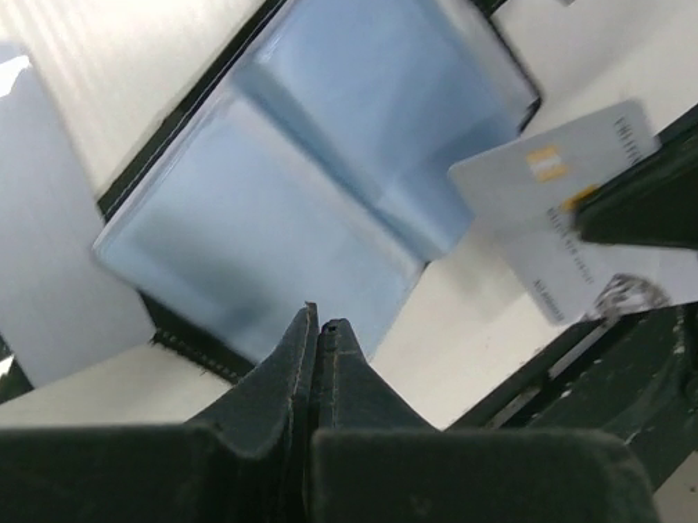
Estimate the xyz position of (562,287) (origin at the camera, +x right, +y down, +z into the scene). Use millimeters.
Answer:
(73, 9, 184)

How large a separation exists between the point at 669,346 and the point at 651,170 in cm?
21.0

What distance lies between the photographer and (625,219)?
149mm

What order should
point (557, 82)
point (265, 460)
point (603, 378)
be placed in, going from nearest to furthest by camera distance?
point (265, 460), point (557, 82), point (603, 378)

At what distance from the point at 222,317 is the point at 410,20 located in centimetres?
11.0

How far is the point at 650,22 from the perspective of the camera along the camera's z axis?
0.239 metres

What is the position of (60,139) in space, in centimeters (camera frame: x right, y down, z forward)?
(-7.5, -3.2, 14.0)

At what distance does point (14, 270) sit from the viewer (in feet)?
0.466

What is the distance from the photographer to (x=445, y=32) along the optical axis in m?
0.178

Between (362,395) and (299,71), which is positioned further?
(299,71)

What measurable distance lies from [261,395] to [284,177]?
0.090 m

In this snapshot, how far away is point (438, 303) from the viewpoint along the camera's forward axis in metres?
0.217

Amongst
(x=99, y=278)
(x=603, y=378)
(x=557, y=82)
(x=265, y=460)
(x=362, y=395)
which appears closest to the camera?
(x=265, y=460)

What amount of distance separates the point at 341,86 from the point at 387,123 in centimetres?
2.0

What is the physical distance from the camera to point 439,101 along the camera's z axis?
182 mm

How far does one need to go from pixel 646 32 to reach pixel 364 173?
16.2 centimetres

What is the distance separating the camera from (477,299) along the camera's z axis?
226mm

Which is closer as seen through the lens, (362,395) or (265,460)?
(265,460)

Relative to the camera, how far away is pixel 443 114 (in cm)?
18.3

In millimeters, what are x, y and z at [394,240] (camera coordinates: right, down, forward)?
(16, -7, 188)

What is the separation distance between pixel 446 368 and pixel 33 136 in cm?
16.9

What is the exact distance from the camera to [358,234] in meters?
0.181

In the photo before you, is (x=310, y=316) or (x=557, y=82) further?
(x=557, y=82)
